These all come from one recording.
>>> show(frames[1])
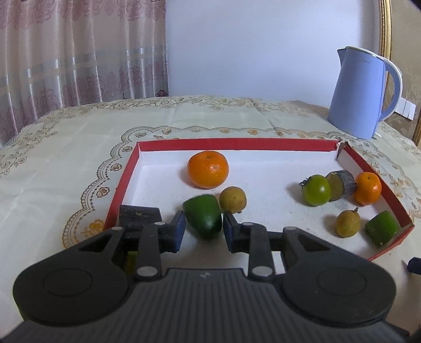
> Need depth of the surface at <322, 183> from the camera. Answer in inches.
7.4in
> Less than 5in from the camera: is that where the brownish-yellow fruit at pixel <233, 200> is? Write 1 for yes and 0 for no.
0
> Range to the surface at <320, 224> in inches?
7.1in
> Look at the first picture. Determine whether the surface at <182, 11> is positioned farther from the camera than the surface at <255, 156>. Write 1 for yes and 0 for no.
1
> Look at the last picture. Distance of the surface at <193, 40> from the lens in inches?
39.5in
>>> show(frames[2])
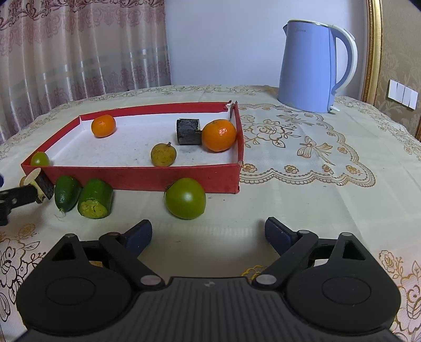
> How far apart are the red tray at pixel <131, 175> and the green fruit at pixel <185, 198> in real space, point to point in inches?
2.6in
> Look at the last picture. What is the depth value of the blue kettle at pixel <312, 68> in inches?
14.4in
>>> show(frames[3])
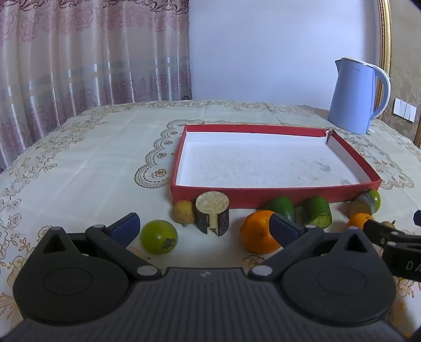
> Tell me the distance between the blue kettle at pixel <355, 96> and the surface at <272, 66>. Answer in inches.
28.9in
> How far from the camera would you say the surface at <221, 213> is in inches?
7.2in
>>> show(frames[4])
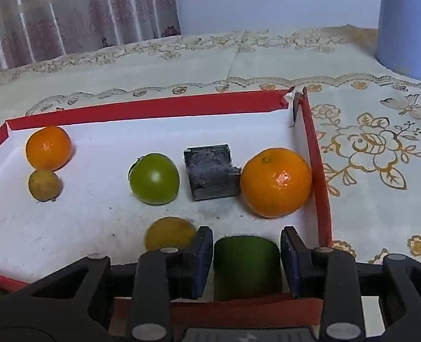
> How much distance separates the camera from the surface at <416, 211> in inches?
7.5in
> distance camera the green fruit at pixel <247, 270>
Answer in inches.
5.8in
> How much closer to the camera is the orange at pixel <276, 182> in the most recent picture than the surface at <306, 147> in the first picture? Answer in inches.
3.1in
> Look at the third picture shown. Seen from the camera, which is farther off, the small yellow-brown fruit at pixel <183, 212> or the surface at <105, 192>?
the surface at <105, 192>
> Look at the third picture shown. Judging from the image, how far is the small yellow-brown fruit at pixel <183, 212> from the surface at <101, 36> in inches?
38.1in
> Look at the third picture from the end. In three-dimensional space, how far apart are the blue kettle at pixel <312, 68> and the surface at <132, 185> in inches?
17.6in
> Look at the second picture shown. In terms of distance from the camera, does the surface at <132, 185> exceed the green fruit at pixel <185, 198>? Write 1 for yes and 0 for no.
1
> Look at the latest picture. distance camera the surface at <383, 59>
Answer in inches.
15.3in
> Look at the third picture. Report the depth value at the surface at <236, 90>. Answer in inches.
48.4in
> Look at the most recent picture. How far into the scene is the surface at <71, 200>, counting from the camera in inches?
10.0in
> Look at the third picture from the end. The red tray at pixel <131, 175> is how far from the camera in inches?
7.2in
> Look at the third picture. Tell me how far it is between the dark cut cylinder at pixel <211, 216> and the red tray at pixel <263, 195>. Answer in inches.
2.7in
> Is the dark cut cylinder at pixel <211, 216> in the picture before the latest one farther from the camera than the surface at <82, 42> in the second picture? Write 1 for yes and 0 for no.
0
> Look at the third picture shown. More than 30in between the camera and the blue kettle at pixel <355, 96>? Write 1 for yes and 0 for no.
0
